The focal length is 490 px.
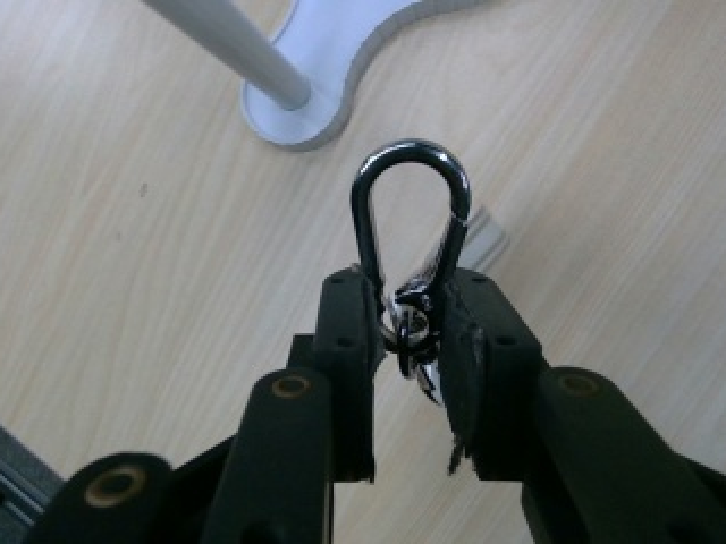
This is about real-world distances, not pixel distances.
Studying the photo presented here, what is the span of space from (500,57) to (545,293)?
0.393 ft

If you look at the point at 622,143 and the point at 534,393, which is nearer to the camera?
the point at 534,393

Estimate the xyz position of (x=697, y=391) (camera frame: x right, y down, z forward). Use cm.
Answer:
(15.6, 5.6, 22.7)

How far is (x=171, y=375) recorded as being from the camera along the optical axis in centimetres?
29.5

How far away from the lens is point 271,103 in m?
0.262

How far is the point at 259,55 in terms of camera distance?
0.203m

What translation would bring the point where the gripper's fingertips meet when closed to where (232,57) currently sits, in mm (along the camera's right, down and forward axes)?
(-62, -92, 80)

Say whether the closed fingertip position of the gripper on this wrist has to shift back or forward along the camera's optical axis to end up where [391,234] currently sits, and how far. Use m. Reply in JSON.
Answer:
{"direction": "forward", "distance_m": 0.147}

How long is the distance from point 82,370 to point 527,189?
28.6 cm

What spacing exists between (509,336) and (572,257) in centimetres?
18.1

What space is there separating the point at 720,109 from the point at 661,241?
0.064 m

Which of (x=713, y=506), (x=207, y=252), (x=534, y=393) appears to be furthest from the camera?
(x=207, y=252)

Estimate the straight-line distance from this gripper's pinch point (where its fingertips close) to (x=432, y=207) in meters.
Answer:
0.150

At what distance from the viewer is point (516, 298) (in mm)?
246

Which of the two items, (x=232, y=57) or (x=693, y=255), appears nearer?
(x=232, y=57)

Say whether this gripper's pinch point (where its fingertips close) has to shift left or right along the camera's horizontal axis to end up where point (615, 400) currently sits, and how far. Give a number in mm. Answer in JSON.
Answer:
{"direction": "right", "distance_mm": 25}

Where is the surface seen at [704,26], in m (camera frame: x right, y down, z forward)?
(0.156, -0.112, 0.222)

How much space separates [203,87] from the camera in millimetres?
286

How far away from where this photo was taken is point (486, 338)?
7.7 cm

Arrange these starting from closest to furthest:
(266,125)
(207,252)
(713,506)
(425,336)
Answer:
(713,506) < (425,336) < (266,125) < (207,252)

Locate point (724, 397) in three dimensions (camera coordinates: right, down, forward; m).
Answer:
(0.167, 0.058, 0.224)

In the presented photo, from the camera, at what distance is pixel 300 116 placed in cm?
25.8

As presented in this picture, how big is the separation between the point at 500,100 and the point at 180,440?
263mm

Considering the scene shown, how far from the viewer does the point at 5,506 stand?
1048 millimetres

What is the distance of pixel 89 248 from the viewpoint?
12.09 inches

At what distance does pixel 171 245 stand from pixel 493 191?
18.7cm

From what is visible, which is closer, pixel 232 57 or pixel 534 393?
pixel 534 393
